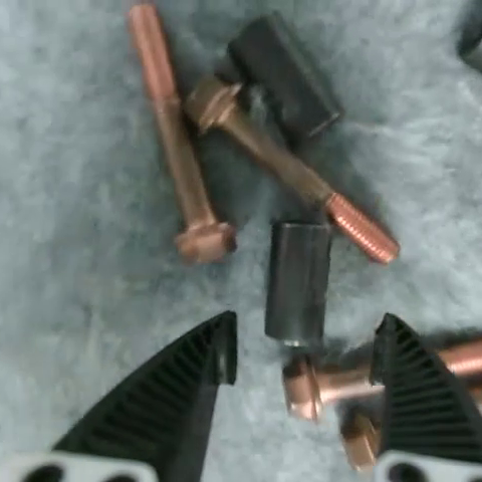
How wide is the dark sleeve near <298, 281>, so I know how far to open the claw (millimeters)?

17 millimeters.

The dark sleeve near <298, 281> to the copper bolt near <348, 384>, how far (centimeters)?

3.6 centimeters.

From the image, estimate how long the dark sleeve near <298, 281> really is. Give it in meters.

0.036 meters.

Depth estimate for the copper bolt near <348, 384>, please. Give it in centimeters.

13.5 centimeters.

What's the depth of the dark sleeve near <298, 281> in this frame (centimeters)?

12.6 centimeters.

